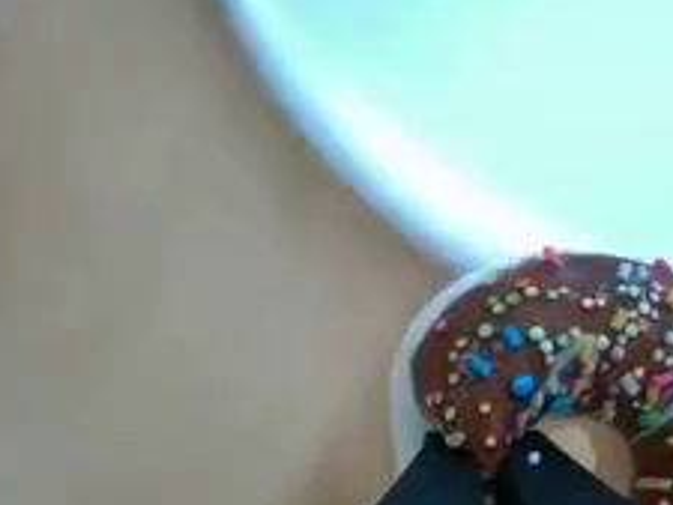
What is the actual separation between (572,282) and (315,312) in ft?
0.291

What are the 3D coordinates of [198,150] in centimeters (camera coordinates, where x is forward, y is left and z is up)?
(19.3, 2.7, 2.0)

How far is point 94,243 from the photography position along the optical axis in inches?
7.42

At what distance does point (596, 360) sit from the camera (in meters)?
0.103

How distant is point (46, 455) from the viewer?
18.2 centimetres

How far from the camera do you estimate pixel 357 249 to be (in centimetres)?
19.3

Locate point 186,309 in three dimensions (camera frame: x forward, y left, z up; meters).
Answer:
(0.188, 0.029, -0.011)

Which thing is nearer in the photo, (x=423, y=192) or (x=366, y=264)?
(x=423, y=192)

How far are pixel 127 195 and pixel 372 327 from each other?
5.4 cm

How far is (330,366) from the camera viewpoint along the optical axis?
7.46 inches

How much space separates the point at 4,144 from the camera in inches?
7.45

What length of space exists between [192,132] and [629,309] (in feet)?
0.361

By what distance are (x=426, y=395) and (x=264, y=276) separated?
0.297 feet

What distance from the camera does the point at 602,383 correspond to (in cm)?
10.3

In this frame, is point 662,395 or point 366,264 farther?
point 366,264

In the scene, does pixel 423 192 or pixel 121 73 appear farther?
pixel 121 73

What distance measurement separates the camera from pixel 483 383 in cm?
10.2

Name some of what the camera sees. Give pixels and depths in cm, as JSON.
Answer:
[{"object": "chocolate sprinkled donut", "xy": [629, 380], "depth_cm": 10.4}]
